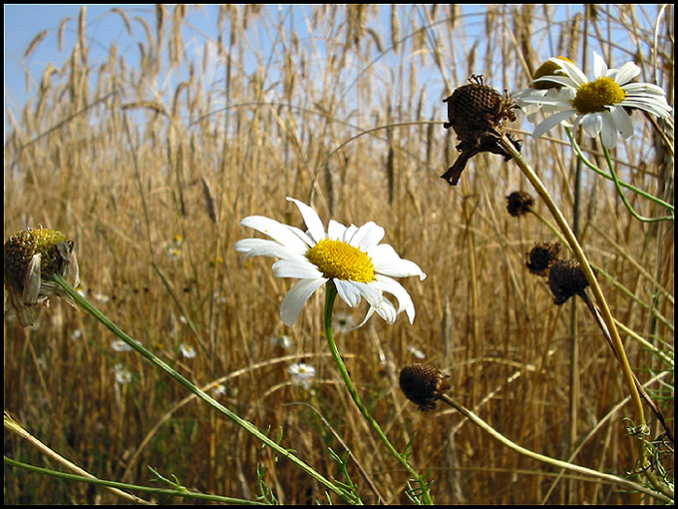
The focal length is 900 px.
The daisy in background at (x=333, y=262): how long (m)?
approximately 0.04 meters
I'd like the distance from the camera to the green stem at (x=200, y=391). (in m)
approximately 0.17 meters
